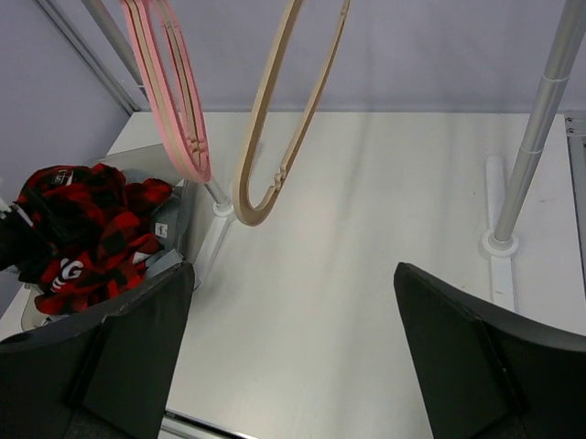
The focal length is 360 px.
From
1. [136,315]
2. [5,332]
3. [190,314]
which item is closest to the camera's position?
[136,315]

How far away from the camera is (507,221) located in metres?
0.53

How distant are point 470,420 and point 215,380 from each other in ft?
1.95

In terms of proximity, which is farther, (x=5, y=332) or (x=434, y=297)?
(x=5, y=332)

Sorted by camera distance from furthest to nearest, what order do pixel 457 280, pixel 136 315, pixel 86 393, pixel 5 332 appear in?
pixel 5 332
pixel 457 280
pixel 136 315
pixel 86 393

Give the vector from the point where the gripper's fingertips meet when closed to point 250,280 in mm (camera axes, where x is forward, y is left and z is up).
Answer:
(541, 87, -90)

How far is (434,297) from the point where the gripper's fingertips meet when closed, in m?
0.06

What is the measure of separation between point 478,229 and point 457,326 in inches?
24.20

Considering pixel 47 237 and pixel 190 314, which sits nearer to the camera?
pixel 47 237

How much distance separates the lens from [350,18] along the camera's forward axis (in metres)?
0.69

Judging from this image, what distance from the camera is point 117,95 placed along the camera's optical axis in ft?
3.43

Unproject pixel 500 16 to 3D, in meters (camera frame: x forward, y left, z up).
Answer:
(0.615, -0.353, 0.360)

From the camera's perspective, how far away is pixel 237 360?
2.024ft

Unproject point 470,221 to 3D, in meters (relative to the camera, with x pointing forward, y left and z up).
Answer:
(0.648, -0.315, 0.003)

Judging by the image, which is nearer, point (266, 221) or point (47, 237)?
point (47, 237)

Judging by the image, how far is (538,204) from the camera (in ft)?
2.08

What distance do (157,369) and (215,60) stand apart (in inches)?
34.72

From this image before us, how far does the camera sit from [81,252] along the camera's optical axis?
1.900ft

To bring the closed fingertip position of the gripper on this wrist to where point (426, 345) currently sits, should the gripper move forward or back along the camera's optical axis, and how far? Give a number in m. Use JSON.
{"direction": "back", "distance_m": 0.034}

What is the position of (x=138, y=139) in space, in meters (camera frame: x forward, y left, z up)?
(1.004, 0.445, 0.237)

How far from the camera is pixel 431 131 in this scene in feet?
2.54

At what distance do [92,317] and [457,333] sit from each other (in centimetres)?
9.3

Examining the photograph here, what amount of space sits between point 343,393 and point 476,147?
1.774 ft

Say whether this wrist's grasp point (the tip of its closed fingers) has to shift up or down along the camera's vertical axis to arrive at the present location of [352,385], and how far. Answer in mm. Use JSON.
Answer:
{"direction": "down", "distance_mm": 233}

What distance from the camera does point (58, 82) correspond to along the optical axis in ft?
2.92

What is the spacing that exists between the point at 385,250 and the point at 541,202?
0.29m

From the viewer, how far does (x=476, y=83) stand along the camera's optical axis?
0.74 m
